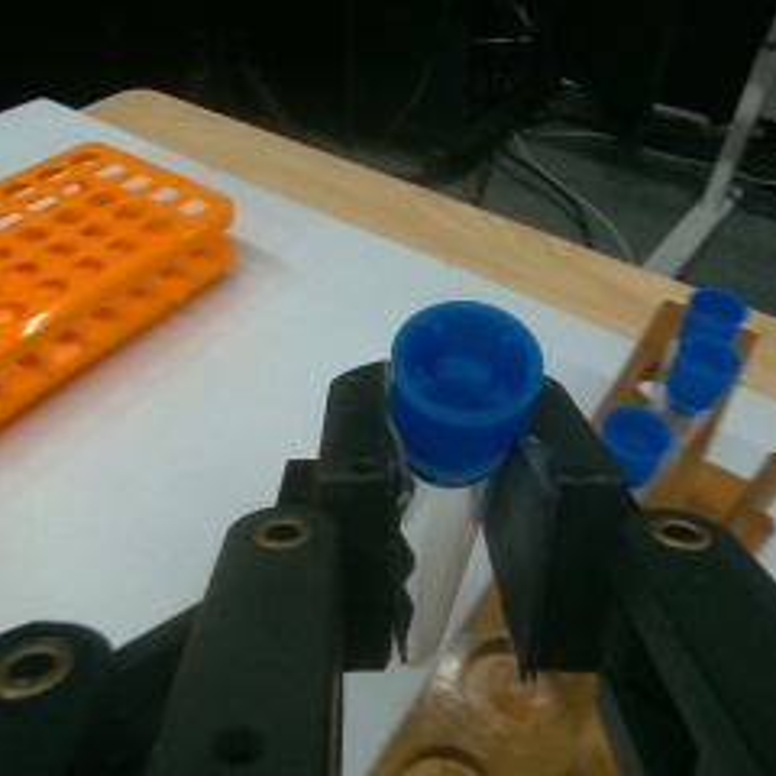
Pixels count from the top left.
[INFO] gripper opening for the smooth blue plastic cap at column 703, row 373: 1.4 cm
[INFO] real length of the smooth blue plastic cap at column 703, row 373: 2.1 cm
